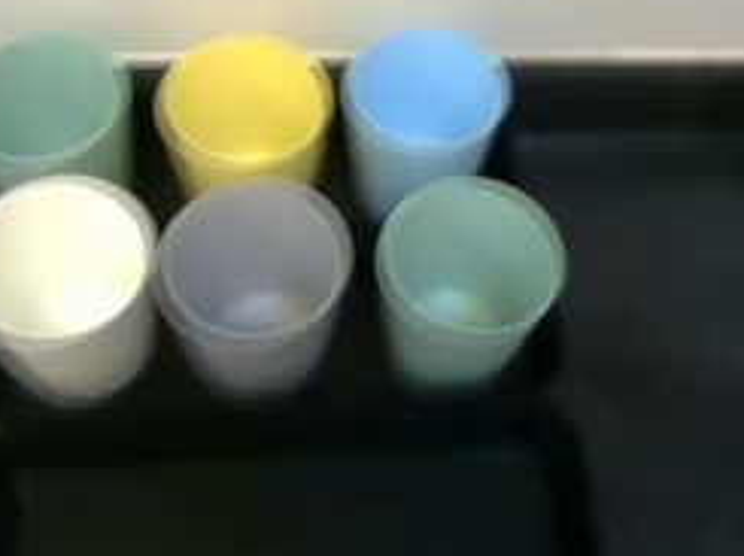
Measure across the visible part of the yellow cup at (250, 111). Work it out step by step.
True span ≈ 7.6 cm
Edges: (159, 121), (331, 103)
Span in pixels = √((331 - 159)² + (121 - 103)²) = 173 px
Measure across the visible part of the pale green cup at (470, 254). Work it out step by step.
True span ≈ 8.7 cm
Edges: (470, 177), (470, 384)
Span in pixels = 384 - 177 = 207 px
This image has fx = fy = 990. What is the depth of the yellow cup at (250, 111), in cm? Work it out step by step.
Depth = focal length × true span / span in pixels = 990 × 7.6 / 173 = 43.5 cm
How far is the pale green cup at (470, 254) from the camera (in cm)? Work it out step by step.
Depth = focal length × true span / span in pixels = 990 × 8.7 / 207 = 41.6 cm
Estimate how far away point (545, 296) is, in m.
0.402
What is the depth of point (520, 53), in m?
0.515
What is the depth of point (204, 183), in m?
0.430
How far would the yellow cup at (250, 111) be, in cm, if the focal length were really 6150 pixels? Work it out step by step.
Depth = focal length × true span / span in pixels = 6150 × 7.6 / 173 = 270.2 cm
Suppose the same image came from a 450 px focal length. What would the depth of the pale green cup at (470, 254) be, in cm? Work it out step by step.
Depth = focal length × true span / span in pixels = 450 × 8.7 / 207 = 18.9 cm
